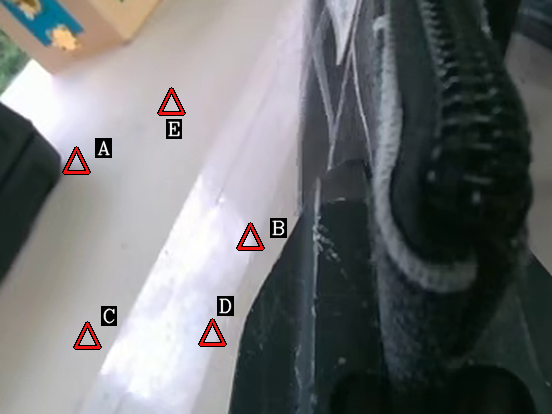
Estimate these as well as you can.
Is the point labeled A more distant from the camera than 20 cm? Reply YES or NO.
YES
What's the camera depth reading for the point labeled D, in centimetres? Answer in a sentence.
Looking through the camera, the point labeled D is about 21.3 cm away.
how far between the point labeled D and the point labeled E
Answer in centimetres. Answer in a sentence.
A straight line from the point labeled D to the point labeled E would be 17.4 cm long.
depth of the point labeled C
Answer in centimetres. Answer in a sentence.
Seen from the camera, the point labeled C lies at a depth of 25.6 cm.
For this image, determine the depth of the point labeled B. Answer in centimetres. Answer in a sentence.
The image puts the point labeled B at a depth of 23.5 cm.
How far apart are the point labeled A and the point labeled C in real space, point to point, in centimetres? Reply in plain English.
Straight-line distance, the point labeled A to the point labeled C: 15.0 cm.
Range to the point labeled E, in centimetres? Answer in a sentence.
Relative to the camera, the point labeled E sits at a depth of 35.2 cm.
